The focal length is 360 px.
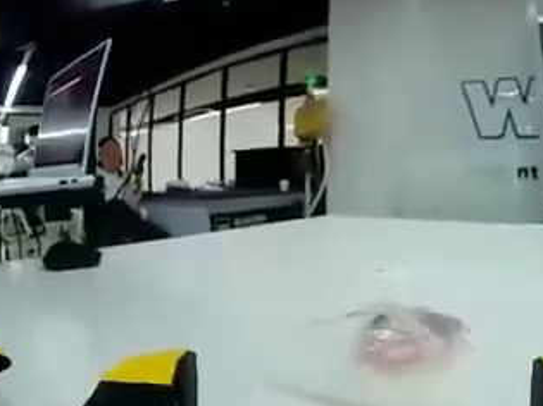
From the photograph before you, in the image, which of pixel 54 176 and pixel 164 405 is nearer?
pixel 164 405

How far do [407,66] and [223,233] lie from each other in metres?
2.249

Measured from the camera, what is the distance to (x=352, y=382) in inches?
8.10

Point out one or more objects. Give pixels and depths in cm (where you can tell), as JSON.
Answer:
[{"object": "small clear resealable bag", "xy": [404, 341]}, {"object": "monitor", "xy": [74, 98], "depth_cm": 61.4}]

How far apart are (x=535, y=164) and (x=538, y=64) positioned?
0.849 meters

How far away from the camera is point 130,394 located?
7.9 centimetres

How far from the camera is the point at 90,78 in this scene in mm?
582

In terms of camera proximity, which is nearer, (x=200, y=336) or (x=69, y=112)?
(x=200, y=336)

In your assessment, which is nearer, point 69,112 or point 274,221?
point 69,112

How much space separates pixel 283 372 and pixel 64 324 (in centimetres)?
21.7

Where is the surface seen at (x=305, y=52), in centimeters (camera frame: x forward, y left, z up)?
(374.6, -32.5, 164.4)

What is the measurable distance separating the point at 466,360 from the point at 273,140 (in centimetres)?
394.4

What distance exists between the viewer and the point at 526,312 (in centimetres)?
26.5

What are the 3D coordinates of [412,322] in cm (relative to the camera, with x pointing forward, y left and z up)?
(23.3, -9.6, -8.6)

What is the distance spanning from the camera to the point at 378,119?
263.2cm

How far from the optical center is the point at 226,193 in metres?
2.636

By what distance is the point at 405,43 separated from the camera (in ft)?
8.023

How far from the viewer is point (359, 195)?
2.756 meters
